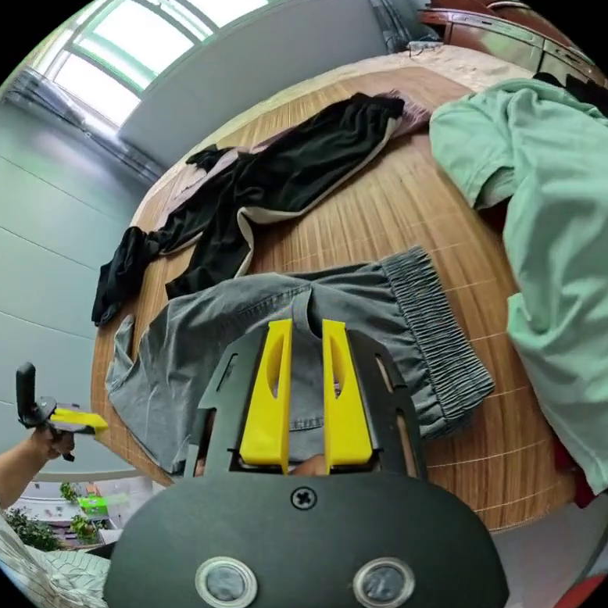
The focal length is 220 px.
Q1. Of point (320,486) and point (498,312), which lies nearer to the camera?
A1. In this photo, of point (320,486) and point (498,312), the one closer to the camera is point (320,486).

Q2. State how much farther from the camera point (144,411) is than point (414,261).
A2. Behind point (414,261), at a greater camera distance, sits point (144,411), by 185 millimetres.

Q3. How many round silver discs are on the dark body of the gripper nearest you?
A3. Two.

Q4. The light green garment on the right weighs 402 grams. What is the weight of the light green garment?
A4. 402 grams.

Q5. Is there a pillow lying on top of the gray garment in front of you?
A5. No, there is no pillow on top of the gray garment.

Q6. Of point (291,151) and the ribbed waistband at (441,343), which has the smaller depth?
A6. Between point (291,151) and the ribbed waistband at (441,343), the one closer to the camera is the ribbed waistband at (441,343).

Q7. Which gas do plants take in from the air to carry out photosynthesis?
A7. Carbon dioxide.

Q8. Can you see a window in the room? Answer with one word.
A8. Yes

